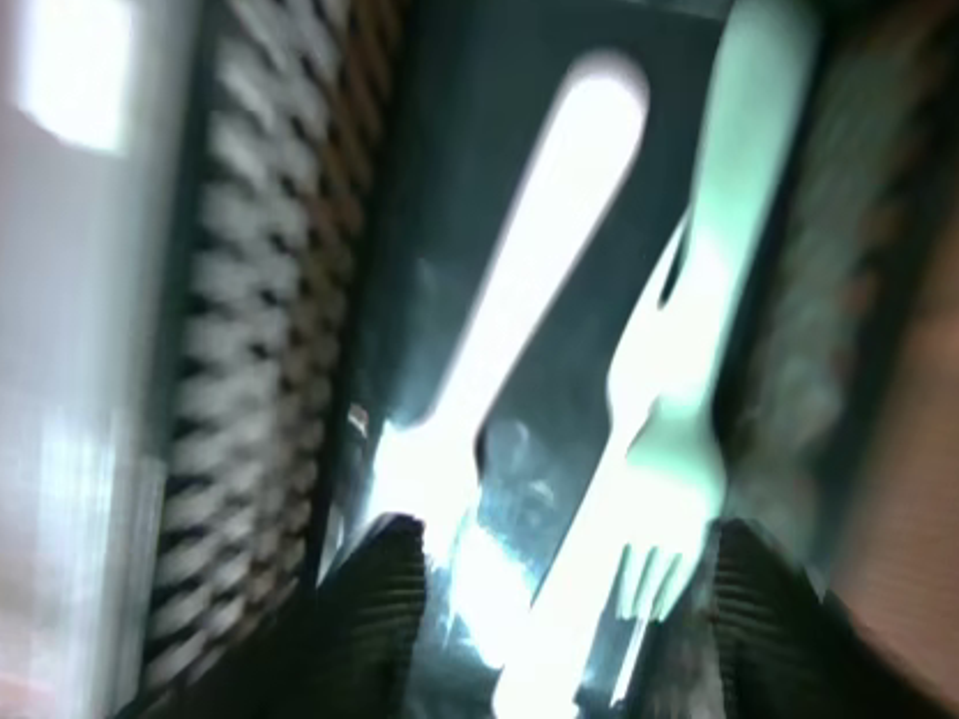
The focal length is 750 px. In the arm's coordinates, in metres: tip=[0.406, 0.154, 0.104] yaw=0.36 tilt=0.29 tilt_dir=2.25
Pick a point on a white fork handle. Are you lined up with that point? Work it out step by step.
White fork handle: at (600, 109)
Going straight down, the gripper lands at: (604, 370)
Offset right in the image ≈ -0.002 m
Offset up in the image ≈ 0.068 m
Image right, in the arm's axes = (cos(yaw), sin(yaw)) = (cos(0.36), sin(0.36)) = (0.936, 0.352)
Image up, in the arm's axes = (-sin(yaw), cos(yaw)) = (-0.352, 0.936)
Move = offset right · image right + offset up · image up = -0.002 · (0.936, 0.352) + 0.068 · (-0.352, 0.936) = (-0.026, 0.063) m
New position = tip + move = (0.406, 0.154) + (-0.026, 0.063) = (0.380, 0.217) m
Distance to move = √((-0.026)² + 0.063²) = 0.068 m
Lined up (within 0.02 m)? 0.068 ≥ 0.02, so no
